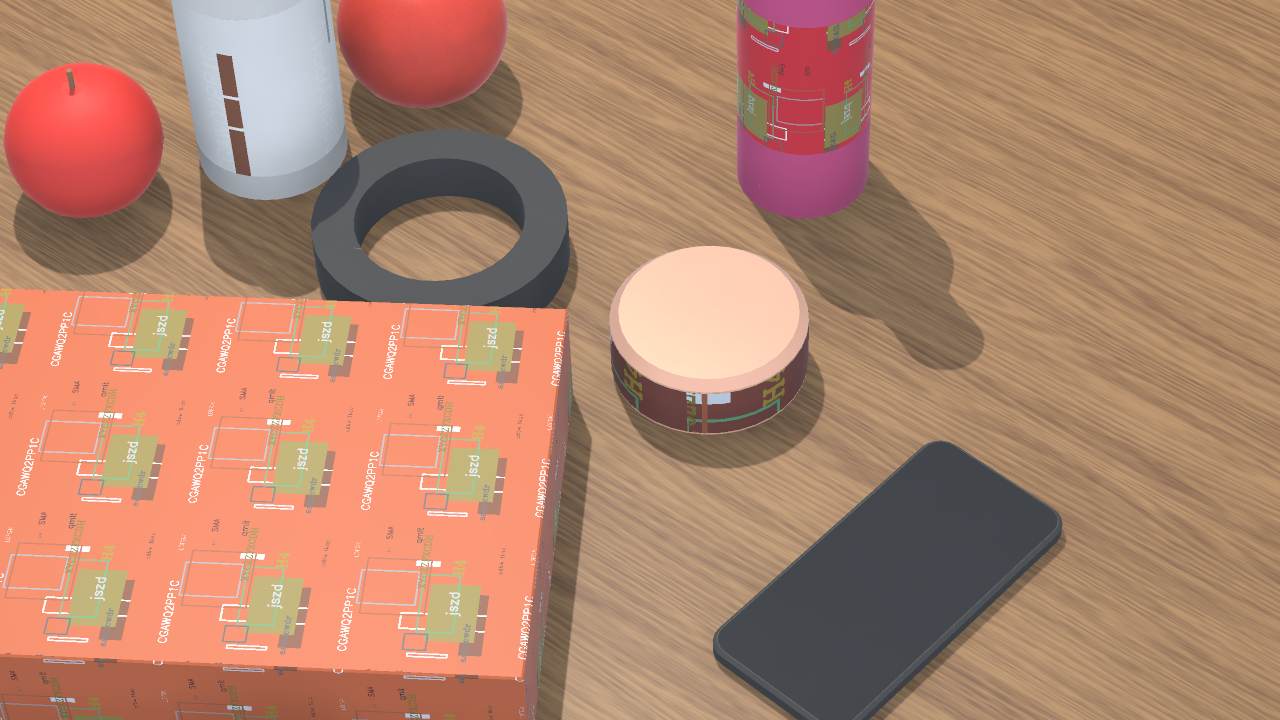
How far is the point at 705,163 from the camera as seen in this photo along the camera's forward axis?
4.757 ft

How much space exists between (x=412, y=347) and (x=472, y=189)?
0.149 meters

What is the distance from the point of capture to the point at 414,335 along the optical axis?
131.0 cm

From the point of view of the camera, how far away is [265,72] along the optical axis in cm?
138.3

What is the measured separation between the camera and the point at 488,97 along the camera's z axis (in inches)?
58.39

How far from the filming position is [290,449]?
127.0cm

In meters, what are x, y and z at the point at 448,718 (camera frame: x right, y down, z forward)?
(-0.074, 0.138, 1.214)

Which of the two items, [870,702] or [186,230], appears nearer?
[870,702]

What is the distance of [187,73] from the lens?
1.407 metres

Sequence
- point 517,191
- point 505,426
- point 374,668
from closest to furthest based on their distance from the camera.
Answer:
point 374,668 < point 505,426 < point 517,191

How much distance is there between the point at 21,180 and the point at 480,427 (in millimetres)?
271

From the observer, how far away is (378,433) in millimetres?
1274

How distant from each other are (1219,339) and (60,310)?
0.497 m

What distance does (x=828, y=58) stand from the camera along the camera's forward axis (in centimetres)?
135.4

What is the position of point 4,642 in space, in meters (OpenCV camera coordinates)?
(-0.243, 0.108, 1.208)

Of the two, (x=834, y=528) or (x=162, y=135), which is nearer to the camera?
(x=834, y=528)

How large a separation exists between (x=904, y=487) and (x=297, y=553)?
0.256 m
